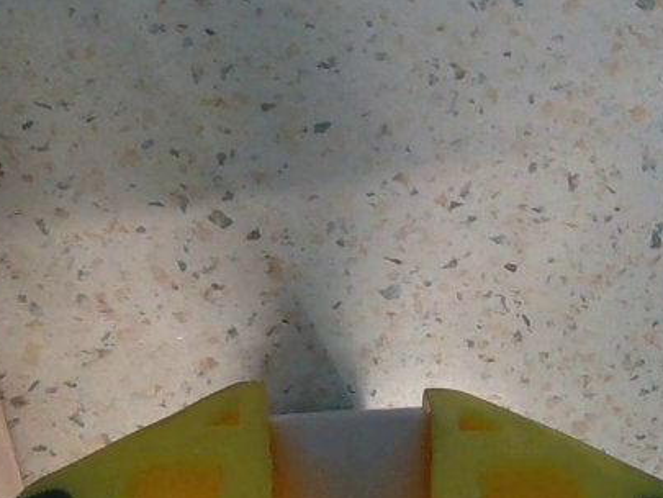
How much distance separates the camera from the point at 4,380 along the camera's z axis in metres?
0.14

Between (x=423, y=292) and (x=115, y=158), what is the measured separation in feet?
0.23

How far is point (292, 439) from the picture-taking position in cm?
8.9

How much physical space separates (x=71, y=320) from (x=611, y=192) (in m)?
0.12

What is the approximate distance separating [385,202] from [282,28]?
0.04m

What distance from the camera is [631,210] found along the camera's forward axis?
141 millimetres

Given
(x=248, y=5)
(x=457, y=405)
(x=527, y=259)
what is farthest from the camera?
(x=527, y=259)

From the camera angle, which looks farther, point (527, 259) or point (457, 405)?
point (527, 259)

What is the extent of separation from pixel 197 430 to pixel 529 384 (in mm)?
96

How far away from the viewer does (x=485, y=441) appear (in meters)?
0.07

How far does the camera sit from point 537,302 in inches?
5.72

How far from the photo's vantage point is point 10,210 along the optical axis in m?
0.13

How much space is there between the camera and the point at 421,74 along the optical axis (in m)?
0.13

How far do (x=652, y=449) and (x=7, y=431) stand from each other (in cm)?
14.9

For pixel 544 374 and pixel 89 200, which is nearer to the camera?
pixel 89 200

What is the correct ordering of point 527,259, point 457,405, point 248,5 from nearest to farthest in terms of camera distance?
point 457,405 → point 248,5 → point 527,259

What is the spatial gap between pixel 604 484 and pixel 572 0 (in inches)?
3.89

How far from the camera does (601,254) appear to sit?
14.4 cm

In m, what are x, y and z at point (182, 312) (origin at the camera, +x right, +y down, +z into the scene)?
(-0.032, 0.013, 0.138)

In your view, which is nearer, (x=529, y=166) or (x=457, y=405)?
(x=457, y=405)

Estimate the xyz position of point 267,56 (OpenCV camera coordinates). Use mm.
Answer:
(-13, -38, 125)

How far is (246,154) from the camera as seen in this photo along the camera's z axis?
0.13 meters

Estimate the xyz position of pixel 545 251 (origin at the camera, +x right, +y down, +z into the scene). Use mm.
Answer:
(48, 0, 142)
